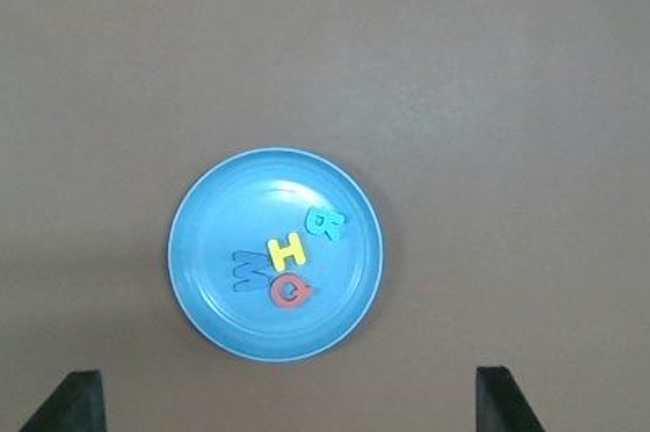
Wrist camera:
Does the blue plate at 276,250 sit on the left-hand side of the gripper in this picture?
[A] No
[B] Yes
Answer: [B] Yes
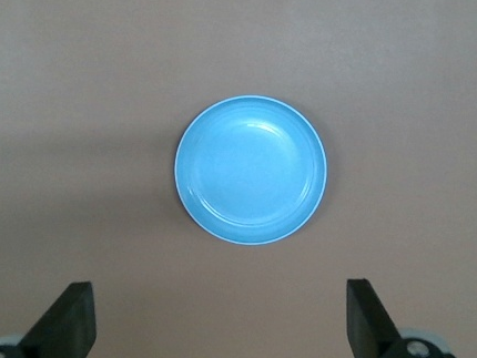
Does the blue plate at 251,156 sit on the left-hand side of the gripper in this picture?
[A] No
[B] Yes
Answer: [A] No
